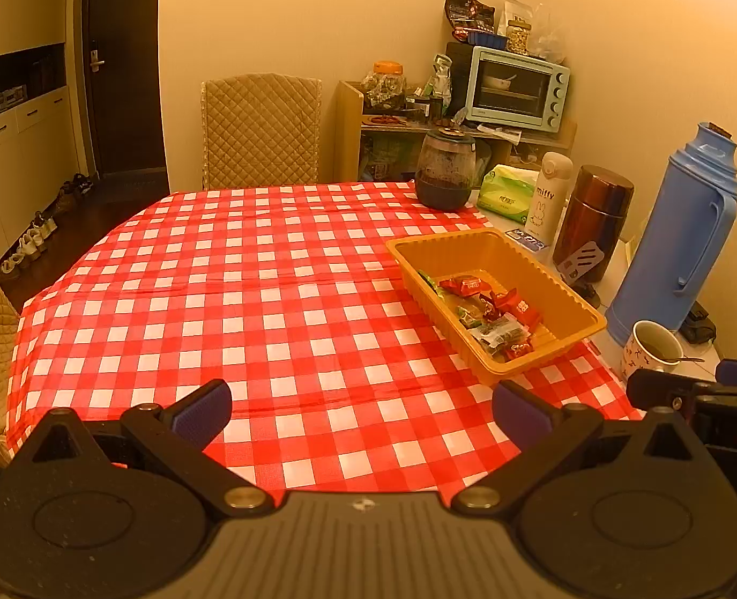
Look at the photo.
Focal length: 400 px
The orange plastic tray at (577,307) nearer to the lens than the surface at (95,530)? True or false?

False

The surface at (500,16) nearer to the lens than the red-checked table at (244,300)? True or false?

False

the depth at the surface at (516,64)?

123.2cm

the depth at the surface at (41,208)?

199.8cm

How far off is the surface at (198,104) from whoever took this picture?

135.3cm

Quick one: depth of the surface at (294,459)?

36.0cm

